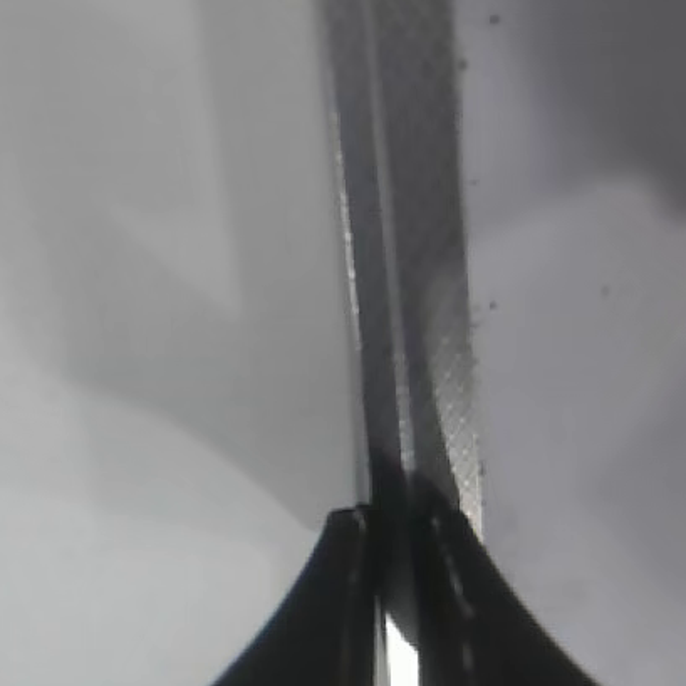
At which pixel can you see a frame strip, and how far away, in inches?
column 415, row 279, 5.3 in

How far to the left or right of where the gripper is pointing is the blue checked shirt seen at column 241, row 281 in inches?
There isn't a blue checked shirt in this view.

